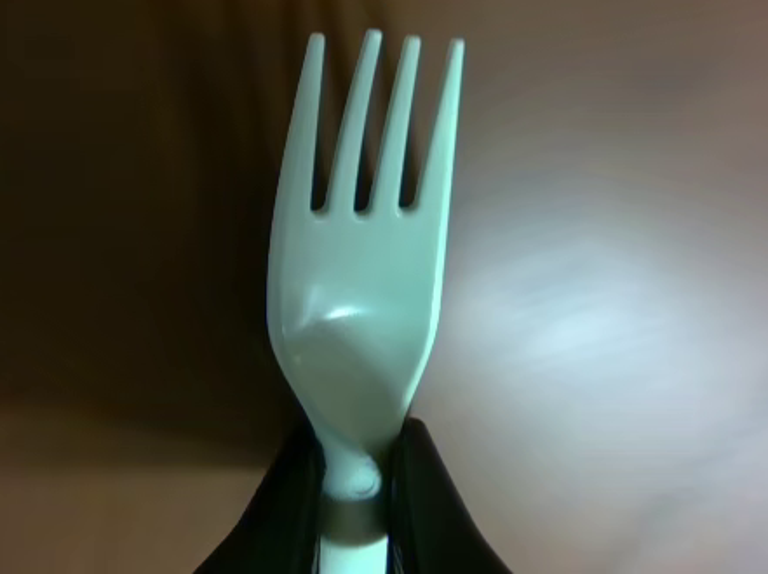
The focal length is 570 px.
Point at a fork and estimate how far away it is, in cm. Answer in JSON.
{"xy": [356, 260], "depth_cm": 7.8}
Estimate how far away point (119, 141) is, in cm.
8.1
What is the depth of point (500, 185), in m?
0.083
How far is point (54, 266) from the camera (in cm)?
8.7
